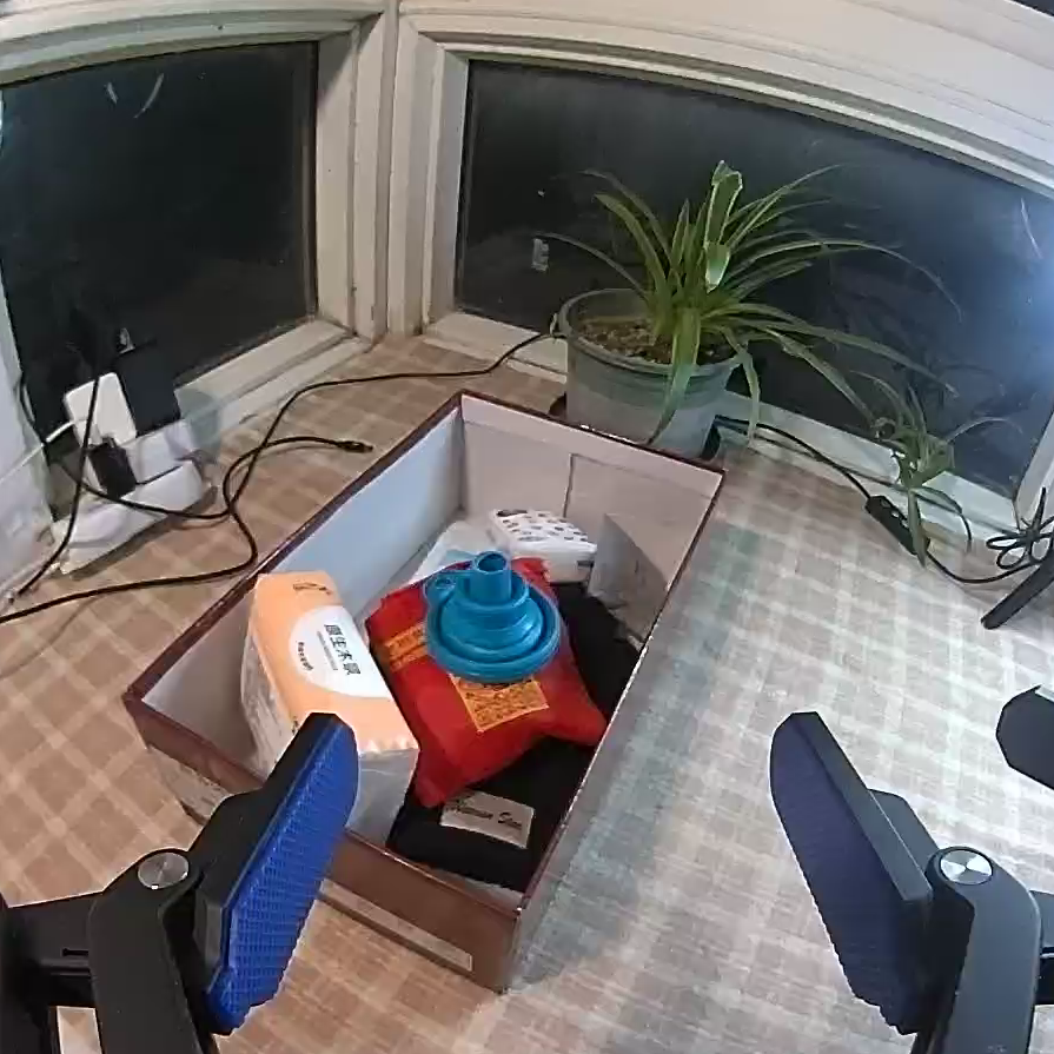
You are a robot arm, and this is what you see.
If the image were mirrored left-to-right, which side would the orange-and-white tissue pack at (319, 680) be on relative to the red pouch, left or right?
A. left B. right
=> B
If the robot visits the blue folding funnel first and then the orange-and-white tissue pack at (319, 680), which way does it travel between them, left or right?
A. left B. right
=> A
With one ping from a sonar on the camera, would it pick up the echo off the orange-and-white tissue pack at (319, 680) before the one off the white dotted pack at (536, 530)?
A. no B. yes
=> B
